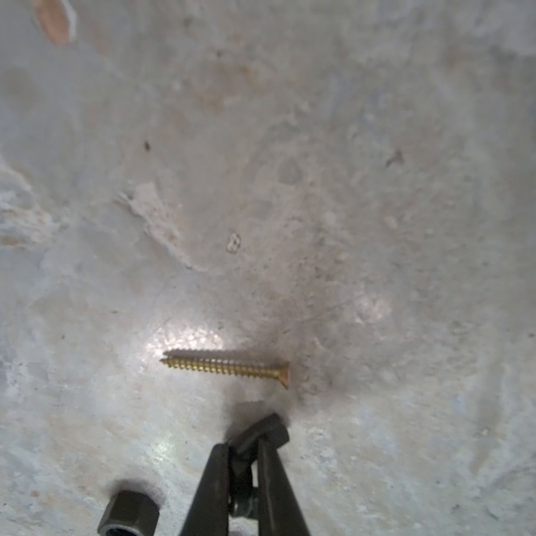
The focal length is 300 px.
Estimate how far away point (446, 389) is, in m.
0.088
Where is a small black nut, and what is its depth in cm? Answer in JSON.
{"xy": [131, 512], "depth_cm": 12.2}
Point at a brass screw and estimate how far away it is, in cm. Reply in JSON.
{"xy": [185, 362], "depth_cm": 9.2}
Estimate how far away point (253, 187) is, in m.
0.068
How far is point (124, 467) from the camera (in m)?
0.121
